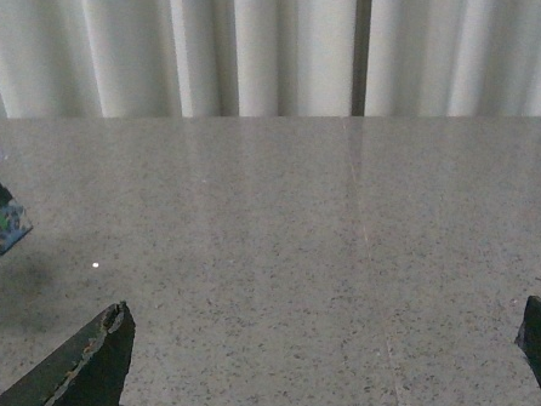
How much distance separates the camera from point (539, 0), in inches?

about 24.0 inches

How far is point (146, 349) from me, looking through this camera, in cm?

about 30.0 centimeters

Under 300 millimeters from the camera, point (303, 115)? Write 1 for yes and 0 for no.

0

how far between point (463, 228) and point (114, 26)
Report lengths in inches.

about 20.0 inches

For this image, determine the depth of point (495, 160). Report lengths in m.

about 0.534 meters

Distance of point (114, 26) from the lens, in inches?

about 25.3 inches

